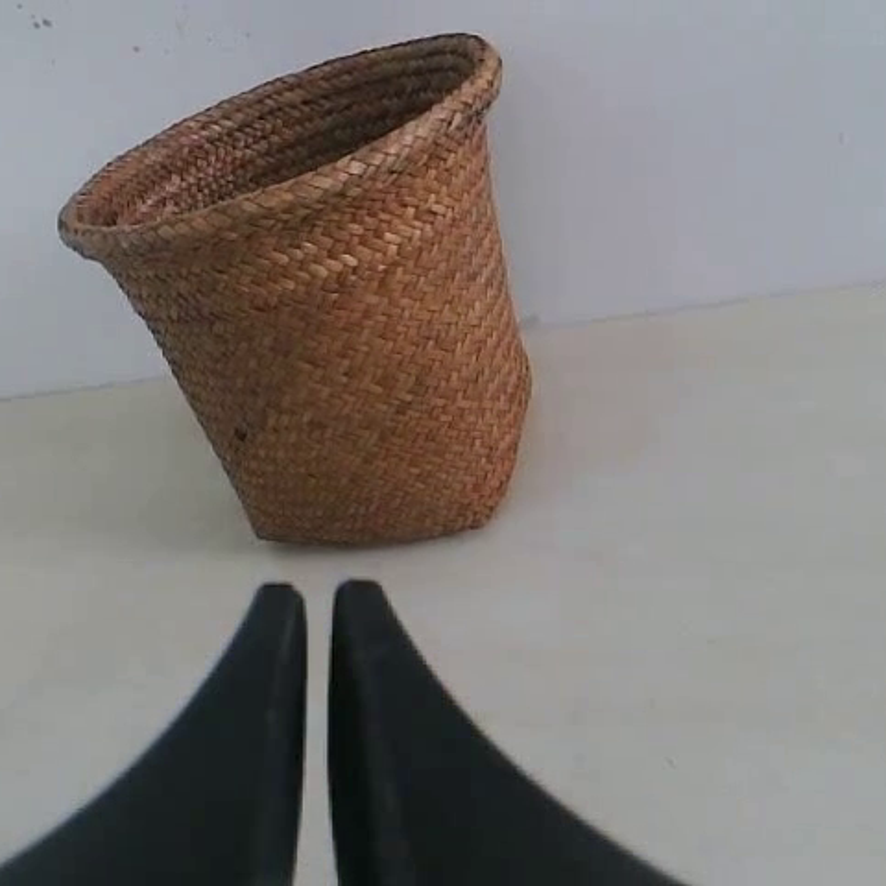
how wide would u say the wicker basket near (299, 239) is
No need to be exact. Say it as you would aloud.
twenty centimetres
What is the length of the wicker basket near (299, 239) at its widest or tallest, whichever is longer? No need to be exact. Say it as you would aloud.
thirty-one centimetres
In this picture, how far from the camera is the wicker basket near (299, 239)? No need to be exact. Say it as you would aloud.
forty-two centimetres
